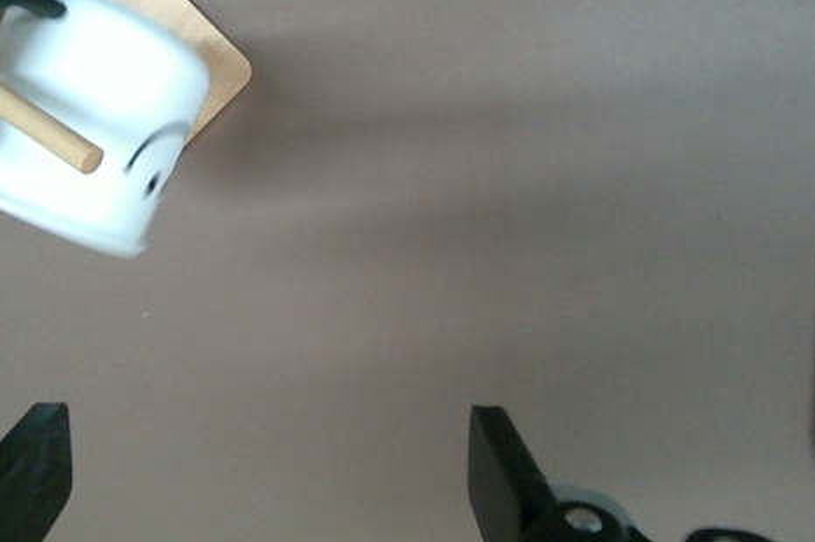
For the fingertips to be even with the white cup at (104,69), the arm must advance 9.9 centimetres.
To line the gripper up with the white cup at (104,69), it needs to move 6.9 centimetres to the left.
